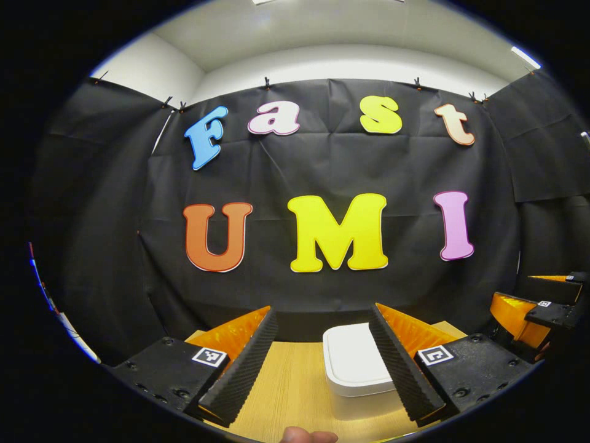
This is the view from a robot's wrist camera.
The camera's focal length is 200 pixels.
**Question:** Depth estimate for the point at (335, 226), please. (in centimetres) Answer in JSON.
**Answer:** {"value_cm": 65.6}

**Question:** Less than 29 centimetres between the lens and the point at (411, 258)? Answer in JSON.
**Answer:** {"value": false}

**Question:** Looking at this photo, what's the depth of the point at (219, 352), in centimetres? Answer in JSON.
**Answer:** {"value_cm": 6.8}

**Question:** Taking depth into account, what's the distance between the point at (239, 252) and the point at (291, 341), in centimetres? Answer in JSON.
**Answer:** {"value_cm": 43.8}

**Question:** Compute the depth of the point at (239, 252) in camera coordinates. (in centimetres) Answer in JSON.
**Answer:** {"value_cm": 68.1}

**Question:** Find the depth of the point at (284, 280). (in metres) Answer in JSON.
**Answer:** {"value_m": 0.656}

